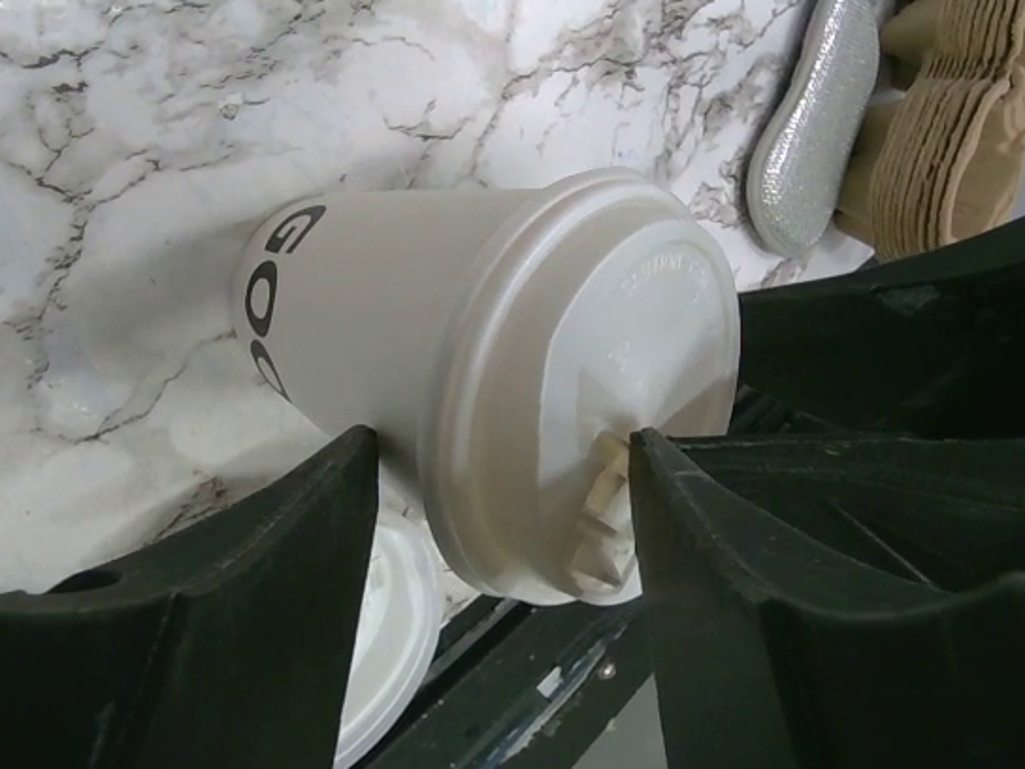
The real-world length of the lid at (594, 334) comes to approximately 8.7 centimeters.
